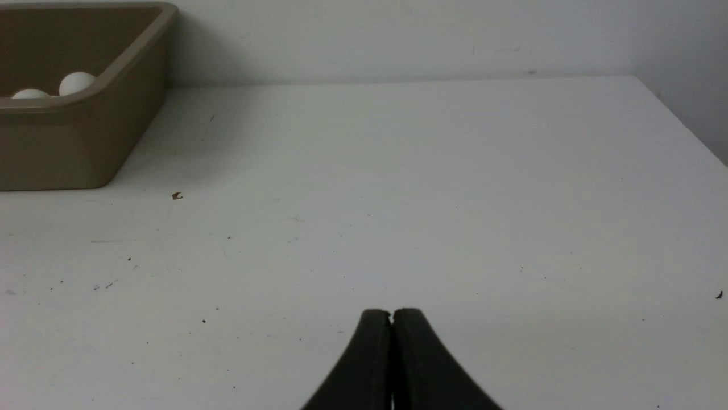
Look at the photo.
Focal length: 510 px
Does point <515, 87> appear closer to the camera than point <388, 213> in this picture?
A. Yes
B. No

B.

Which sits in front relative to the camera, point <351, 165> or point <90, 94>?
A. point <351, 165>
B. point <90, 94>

B.

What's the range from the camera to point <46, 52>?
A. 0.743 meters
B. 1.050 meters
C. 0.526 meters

C.

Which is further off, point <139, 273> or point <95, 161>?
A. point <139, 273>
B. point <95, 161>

B.

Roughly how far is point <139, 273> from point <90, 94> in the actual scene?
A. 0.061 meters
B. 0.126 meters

B.

